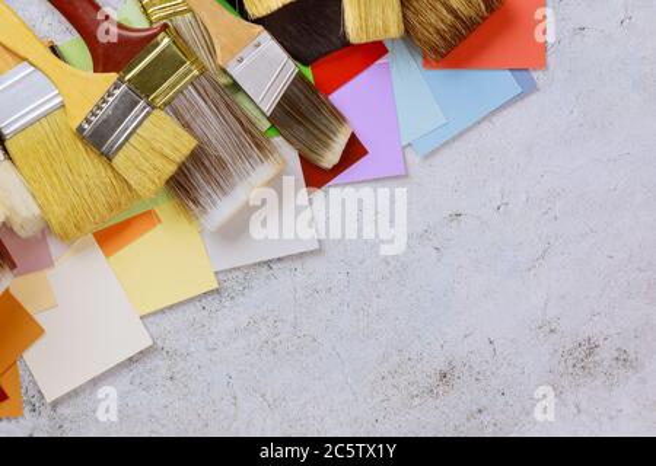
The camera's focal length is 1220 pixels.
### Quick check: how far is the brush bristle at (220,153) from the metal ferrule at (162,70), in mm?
71 millimetres

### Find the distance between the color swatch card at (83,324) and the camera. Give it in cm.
90.6 centimetres

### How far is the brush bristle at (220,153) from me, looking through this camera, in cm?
86.1 centimetres

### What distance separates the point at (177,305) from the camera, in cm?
91.3 centimetres

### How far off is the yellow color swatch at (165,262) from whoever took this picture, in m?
0.903 metres

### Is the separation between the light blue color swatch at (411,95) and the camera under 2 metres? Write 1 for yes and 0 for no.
1

